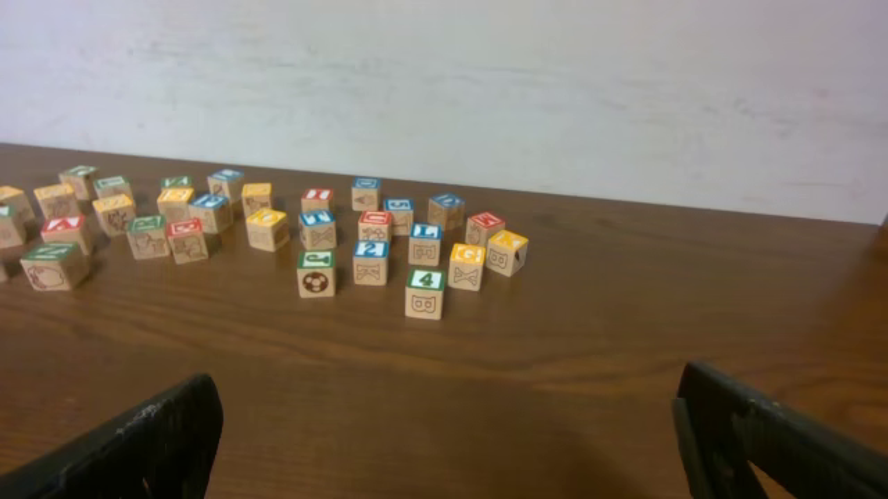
the green block at [312, 258] left-right offset from the jaws: left: 11.2 cm
distance camera to the green block at [312, 258]: 39.0 cm
forward distance from the gripper tips along the approach axis to the cube at [53, 264]: 24.9 cm
side offset from the gripper to the cube at [53, 264]: left: 31.5 cm
